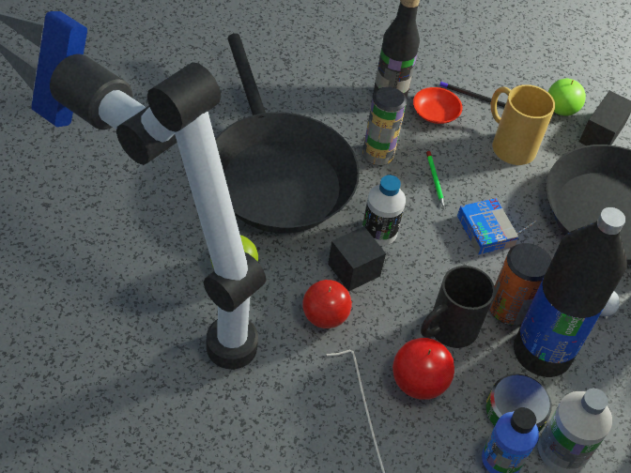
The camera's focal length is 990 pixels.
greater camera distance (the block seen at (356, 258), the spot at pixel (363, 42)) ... the spot at pixel (363, 42)
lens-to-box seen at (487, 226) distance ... 5 feet
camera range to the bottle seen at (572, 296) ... 4 feet
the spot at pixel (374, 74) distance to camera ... 6 feet
